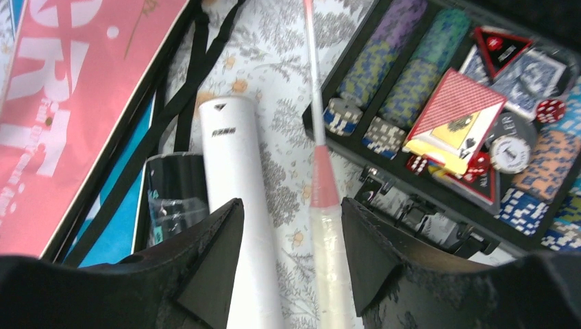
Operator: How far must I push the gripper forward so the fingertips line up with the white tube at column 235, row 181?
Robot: 4.4 in more.
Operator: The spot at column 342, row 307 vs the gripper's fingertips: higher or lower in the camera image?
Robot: In the camera image, the spot at column 342, row 307 appears lower than the gripper's fingertips.
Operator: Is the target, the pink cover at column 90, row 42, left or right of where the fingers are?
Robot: It's left for the pink cover at column 90, row 42.
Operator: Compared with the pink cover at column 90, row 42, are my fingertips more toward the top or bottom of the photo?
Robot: The fingertips are nearer the bottom of the photo than the pink cover at column 90, row 42.
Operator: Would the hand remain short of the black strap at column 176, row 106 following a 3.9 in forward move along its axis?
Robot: Yes.
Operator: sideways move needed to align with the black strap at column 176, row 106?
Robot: Roughly 6.0 in to the left.
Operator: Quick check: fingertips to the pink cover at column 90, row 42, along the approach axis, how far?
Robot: 10.9 in along the approach axis.
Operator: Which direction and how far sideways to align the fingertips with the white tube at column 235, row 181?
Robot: About 2.4 in to the left.
